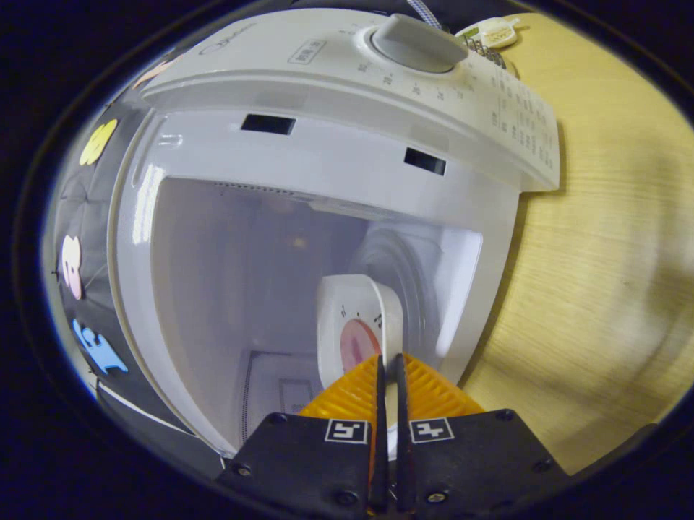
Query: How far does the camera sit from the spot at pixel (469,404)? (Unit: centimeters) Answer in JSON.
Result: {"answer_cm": 7.0}
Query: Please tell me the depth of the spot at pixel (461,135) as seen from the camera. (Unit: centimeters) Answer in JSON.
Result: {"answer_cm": 7.9}
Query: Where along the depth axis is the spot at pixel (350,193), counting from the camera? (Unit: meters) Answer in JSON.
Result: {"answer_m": 0.103}
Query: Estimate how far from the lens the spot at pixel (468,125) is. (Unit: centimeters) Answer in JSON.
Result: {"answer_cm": 7.1}
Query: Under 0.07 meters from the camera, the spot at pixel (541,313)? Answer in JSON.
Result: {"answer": false}
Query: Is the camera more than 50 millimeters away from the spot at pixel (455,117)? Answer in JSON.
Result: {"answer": true}
